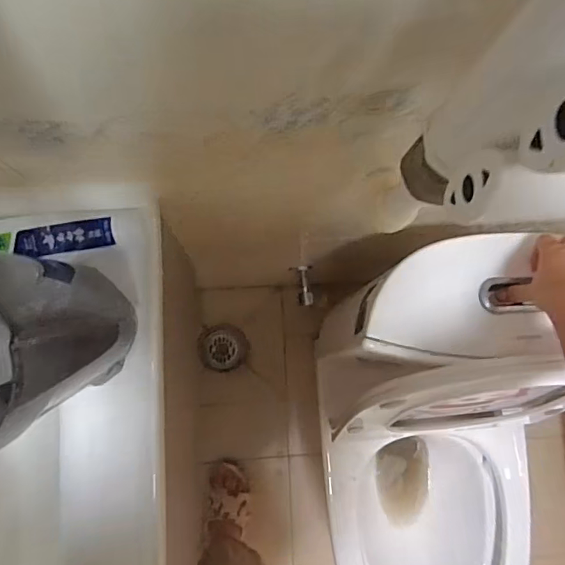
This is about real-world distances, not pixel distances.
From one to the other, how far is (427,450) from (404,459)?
0.06 m

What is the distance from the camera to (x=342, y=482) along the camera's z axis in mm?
919

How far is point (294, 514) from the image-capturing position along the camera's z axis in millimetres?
1275

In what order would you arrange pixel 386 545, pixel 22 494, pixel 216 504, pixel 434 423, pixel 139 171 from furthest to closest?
pixel 216 504, pixel 386 545, pixel 434 423, pixel 22 494, pixel 139 171

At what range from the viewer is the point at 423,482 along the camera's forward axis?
107.4 cm

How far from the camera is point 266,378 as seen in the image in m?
1.30

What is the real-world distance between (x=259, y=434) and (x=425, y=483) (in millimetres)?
427

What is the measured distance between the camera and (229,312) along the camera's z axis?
4.254 ft

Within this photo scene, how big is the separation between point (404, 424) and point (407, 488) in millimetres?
281

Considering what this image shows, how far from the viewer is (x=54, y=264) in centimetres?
44.4

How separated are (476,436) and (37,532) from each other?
2.438 ft

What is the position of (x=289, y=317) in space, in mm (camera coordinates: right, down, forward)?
(19, 90, 1290)

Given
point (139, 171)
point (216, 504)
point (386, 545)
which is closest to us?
point (139, 171)

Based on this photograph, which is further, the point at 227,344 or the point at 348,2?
the point at 227,344

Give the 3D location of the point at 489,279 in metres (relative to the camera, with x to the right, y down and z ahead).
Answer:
(0.238, -0.003, 0.582)

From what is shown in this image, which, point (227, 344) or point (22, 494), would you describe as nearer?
point (22, 494)

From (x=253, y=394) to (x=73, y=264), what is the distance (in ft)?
2.97

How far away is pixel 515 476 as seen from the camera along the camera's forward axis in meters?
0.94

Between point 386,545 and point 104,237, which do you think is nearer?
point 104,237

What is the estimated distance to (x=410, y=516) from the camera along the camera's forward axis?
3.463 ft

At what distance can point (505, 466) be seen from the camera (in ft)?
3.10

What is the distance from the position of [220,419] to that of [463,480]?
58.6 centimetres

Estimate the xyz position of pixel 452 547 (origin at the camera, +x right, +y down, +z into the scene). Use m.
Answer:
(0.348, 0.543, 1.037)
